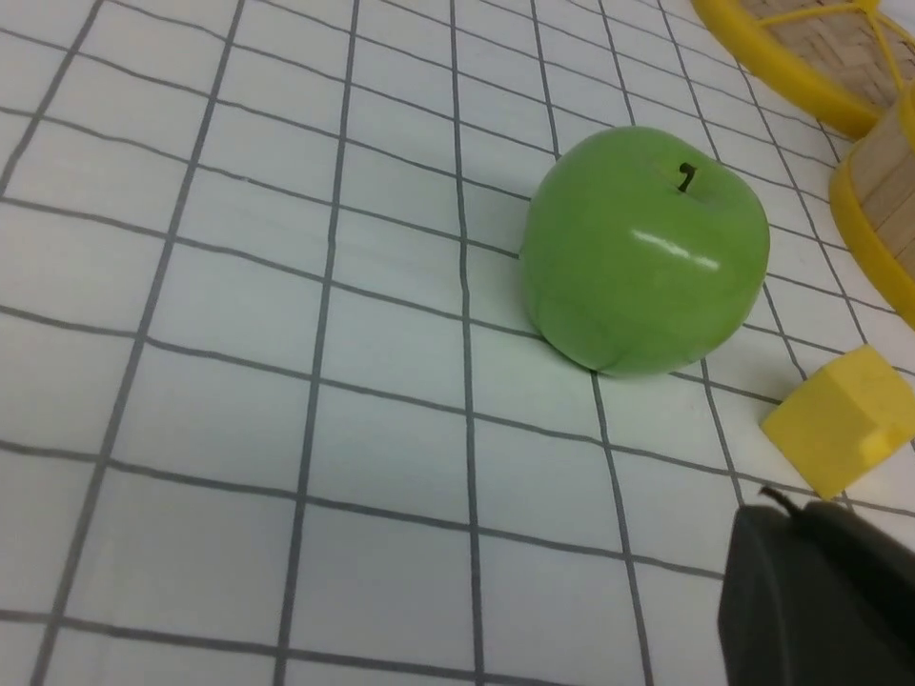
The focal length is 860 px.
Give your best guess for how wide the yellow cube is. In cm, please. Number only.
4.7

